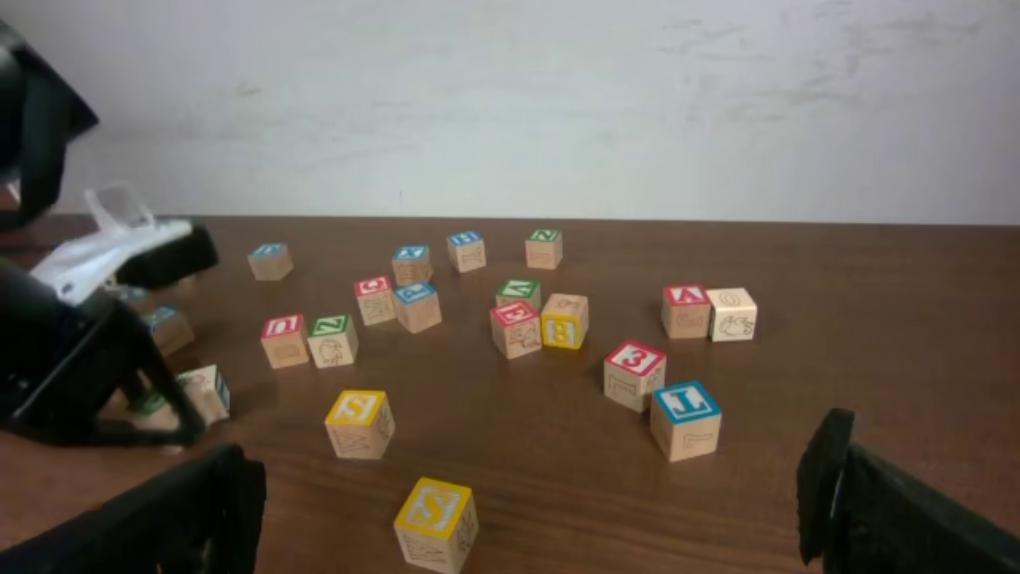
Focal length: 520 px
camera-nearest of the green-faced cube near (335,335) and the red-and-white cube near (635,364): The red-and-white cube.
the green-faced cube near (335,335) grip opening: 4 cm.
